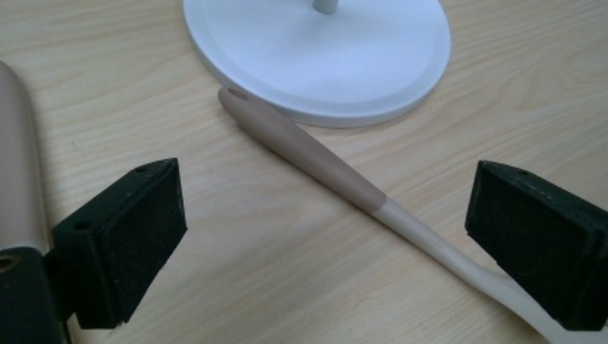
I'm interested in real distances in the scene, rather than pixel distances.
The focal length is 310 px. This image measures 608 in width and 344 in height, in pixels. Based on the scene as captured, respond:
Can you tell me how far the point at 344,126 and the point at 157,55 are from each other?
13.6 centimetres

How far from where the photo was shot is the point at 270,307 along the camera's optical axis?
0.158 metres

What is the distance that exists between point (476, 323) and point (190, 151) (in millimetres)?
191

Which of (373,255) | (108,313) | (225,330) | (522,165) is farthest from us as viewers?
(522,165)

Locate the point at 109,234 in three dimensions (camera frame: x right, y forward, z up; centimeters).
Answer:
(-4.0, 6.4, -1.3)

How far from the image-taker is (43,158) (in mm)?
169

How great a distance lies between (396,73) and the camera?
226 mm

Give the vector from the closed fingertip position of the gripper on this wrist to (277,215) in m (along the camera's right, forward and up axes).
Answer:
(-0.025, 0.067, -0.023)

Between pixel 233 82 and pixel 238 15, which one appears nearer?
pixel 233 82

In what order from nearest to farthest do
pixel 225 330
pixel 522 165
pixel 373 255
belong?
1. pixel 225 330
2. pixel 373 255
3. pixel 522 165

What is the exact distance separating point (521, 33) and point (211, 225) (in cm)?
32.4

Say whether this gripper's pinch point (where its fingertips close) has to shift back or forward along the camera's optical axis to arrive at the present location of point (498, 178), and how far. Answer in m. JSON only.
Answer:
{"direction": "back", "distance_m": 0.028}

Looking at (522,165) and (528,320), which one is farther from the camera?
(522,165)

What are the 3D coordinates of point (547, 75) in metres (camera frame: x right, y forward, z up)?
(0.213, 0.270, 0.085)

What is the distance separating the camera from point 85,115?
18.4 cm

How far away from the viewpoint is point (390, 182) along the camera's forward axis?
20.0 cm

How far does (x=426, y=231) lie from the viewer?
18.0 centimetres

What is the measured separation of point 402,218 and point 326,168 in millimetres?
52

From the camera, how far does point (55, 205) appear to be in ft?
0.527

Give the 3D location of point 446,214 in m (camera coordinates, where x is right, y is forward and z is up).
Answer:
(0.091, 0.197, -0.027)

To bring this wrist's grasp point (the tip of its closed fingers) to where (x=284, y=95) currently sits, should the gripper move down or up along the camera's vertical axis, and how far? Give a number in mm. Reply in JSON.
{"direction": "up", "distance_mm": 52}

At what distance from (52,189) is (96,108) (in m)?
0.054

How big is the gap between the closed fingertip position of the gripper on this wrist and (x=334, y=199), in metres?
0.079

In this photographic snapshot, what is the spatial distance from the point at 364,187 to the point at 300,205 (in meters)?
0.039

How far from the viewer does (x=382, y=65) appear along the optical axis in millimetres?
227

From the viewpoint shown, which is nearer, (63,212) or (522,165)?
(63,212)

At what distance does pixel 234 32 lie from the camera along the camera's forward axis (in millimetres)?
216
